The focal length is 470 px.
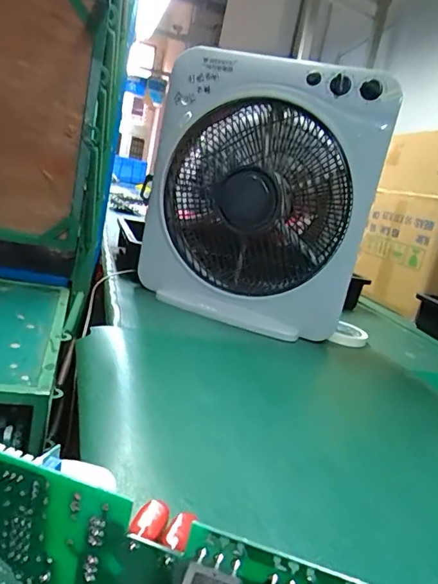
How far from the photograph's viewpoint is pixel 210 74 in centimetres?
71.9

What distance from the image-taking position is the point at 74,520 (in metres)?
0.16

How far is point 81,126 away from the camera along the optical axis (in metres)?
0.95

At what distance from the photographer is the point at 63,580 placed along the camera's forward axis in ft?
0.54

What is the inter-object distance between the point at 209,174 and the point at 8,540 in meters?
0.68

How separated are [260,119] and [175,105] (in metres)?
0.15

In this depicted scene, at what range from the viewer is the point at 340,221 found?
698 millimetres

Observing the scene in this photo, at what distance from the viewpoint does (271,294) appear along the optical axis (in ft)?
2.57

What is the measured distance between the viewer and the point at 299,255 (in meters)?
0.75

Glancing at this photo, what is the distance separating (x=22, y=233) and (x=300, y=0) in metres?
2.06

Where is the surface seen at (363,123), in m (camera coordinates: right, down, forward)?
(0.201, -0.234, 0.647)

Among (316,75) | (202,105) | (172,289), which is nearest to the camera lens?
(316,75)

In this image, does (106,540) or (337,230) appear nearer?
(106,540)

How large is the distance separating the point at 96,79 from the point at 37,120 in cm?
15.1

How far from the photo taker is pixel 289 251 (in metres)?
0.75

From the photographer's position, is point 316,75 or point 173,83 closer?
point 316,75

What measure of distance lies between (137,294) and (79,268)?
36.9 centimetres

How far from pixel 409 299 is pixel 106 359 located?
27.72 inches

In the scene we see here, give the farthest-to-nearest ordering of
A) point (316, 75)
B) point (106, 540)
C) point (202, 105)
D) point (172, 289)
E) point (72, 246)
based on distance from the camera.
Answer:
point (72, 246)
point (172, 289)
point (202, 105)
point (316, 75)
point (106, 540)

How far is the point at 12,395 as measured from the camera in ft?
2.11

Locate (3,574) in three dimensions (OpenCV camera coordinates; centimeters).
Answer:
(-7.8, 10.2, 16.9)

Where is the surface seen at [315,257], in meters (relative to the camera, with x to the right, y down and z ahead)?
(0.151, -0.054, 0.732)

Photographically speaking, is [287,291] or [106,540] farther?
[287,291]
